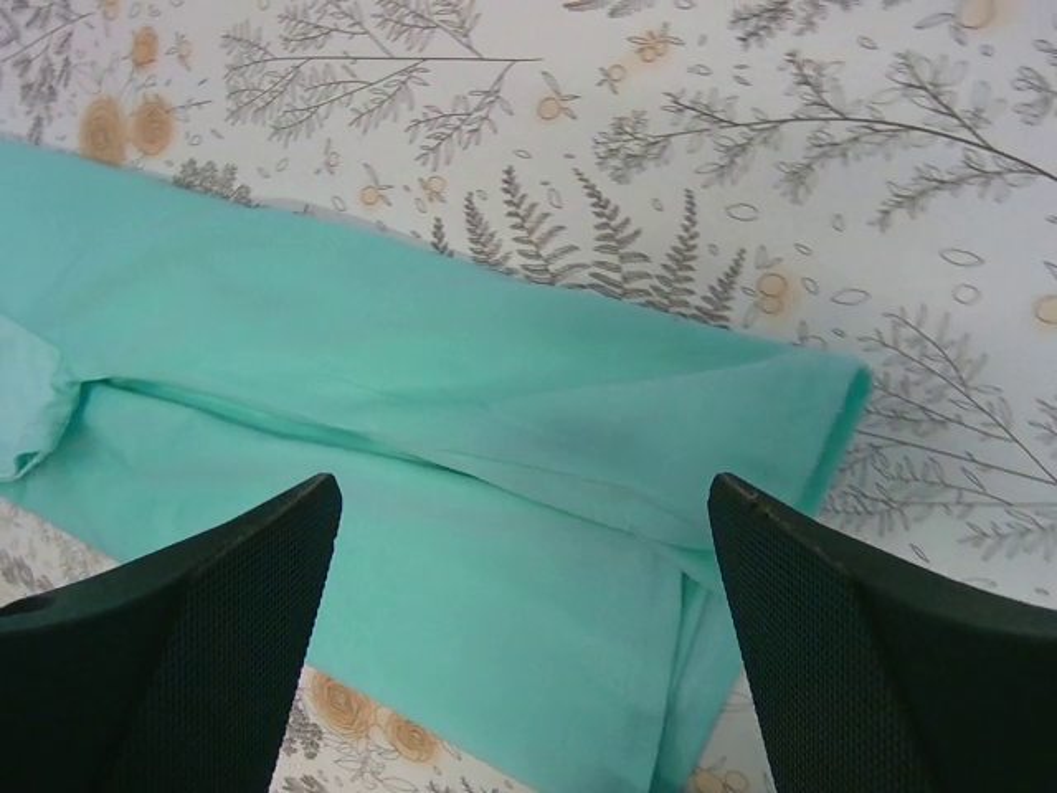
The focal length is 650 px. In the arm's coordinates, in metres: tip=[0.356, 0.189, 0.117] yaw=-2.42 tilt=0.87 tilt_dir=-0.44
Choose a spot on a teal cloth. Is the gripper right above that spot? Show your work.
Teal cloth: at (522, 438)
Going straight down, the gripper lands at: (638, 435)
Offset right in the picture ≈ -0.046 m
Offset up in the picture ≈ -0.004 m
Picture right, in the arm's axes = (cos(yaw), sin(yaw)) = (cos(-2.42), sin(-2.42)) = (-0.751, -0.661)
Picture up, in the arm's axes = (-sin(yaw), cos(yaw)) = (0.661, -0.751)
Move = offset right × picture right + offset up × picture up = -0.046 × (-0.751, -0.661) + (-0.004) × (0.661, -0.751) = (0.032, 0.033) m
New position = tip + move = (0.356, 0.189) + (0.032, 0.033) = (0.388, 0.222) m
Distance to move = √(0.032² + 0.033²) = 0.046 m
Lined up (within 0.02 m)? 0.046 ≥ 0.02, so no
